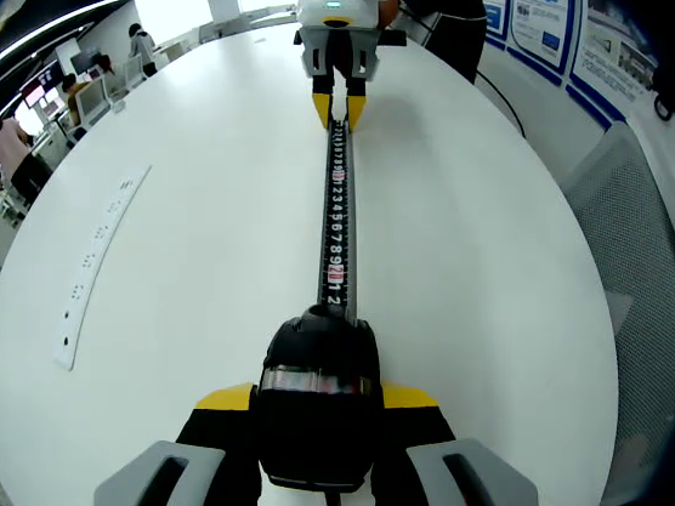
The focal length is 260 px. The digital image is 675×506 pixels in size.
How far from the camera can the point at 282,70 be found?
0.471m

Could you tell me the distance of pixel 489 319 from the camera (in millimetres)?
167

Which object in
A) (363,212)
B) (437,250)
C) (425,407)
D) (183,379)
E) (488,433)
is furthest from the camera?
(363,212)

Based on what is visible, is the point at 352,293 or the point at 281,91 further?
the point at 281,91

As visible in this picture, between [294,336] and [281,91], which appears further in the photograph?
[281,91]

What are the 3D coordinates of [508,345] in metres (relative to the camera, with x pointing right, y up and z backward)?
(0.131, -0.069, -0.155)

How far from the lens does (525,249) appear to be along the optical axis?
199mm

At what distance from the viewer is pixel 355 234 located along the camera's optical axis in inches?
8.01

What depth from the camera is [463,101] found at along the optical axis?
36.4 centimetres

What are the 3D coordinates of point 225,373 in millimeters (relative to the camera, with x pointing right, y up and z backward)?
(-79, -84, -154)

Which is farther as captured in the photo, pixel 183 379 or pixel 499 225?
pixel 499 225

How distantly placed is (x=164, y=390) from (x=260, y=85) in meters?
0.528

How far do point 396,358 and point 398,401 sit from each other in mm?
79

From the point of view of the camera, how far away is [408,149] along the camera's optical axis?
27.4cm

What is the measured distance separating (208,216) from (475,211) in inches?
10.35

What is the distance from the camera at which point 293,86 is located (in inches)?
15.77

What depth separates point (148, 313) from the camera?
178 millimetres

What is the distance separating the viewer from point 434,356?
15.7 cm

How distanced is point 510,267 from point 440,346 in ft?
0.331

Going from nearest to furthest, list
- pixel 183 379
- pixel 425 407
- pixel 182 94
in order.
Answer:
pixel 425 407 < pixel 183 379 < pixel 182 94

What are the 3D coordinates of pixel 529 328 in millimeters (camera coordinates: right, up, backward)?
(158, -59, -160)

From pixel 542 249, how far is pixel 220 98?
573 millimetres

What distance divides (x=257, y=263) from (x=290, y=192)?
0.082 meters
